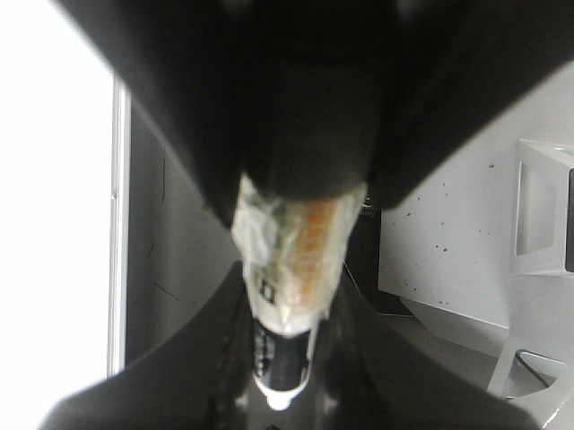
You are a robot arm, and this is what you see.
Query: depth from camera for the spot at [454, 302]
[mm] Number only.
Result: 616
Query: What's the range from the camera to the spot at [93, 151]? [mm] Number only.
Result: 372
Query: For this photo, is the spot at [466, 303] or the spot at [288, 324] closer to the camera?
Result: spot at [288, 324]
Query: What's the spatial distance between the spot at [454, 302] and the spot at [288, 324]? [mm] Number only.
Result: 579
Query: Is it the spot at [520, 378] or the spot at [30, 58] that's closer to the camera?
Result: spot at [30, 58]
